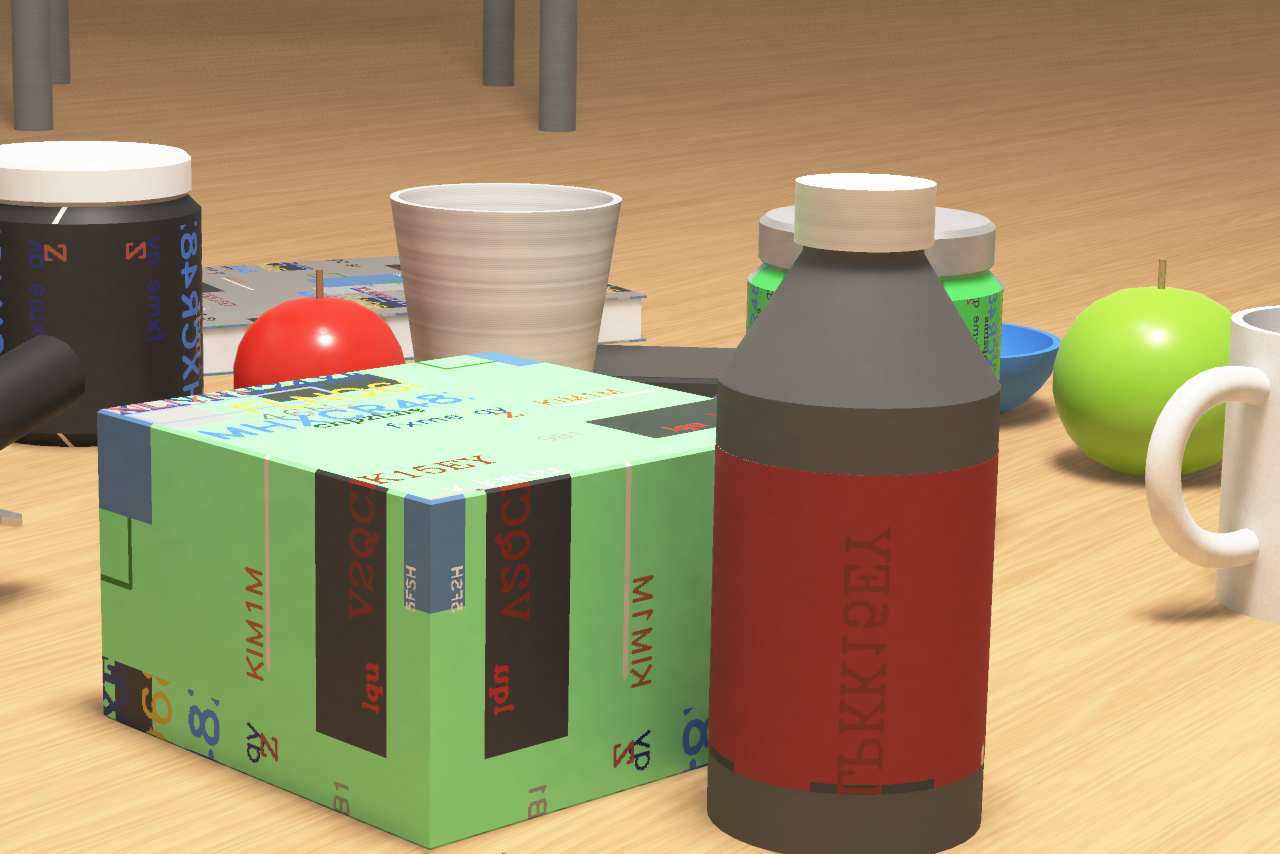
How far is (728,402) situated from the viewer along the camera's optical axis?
1.954 feet

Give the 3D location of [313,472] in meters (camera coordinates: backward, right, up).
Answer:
(-0.609, -0.071, -0.010)

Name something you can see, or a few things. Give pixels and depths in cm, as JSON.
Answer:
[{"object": "cup", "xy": [506, 269], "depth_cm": 98.4}, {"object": "jar", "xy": [103, 271], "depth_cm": 96.6}]

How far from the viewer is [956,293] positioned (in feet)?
2.71

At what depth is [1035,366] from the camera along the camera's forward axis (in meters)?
1.03

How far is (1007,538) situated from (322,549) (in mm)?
325

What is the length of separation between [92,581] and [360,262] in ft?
1.62

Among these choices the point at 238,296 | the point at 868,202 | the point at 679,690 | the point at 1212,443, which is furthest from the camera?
the point at 238,296

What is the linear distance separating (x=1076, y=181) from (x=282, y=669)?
4.150ft

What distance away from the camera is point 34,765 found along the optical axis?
0.65m

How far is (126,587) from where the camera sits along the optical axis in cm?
66.8

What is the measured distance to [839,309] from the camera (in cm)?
58.4

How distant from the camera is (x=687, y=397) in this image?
69.5 cm

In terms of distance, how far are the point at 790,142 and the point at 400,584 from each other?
145.9 centimetres

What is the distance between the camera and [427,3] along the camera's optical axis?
11.854ft

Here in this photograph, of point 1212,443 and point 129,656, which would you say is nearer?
point 129,656

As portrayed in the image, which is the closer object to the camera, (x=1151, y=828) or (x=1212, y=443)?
(x=1151, y=828)

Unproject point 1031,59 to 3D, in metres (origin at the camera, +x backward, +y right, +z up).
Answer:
(-2.857, 0.399, 0.375)
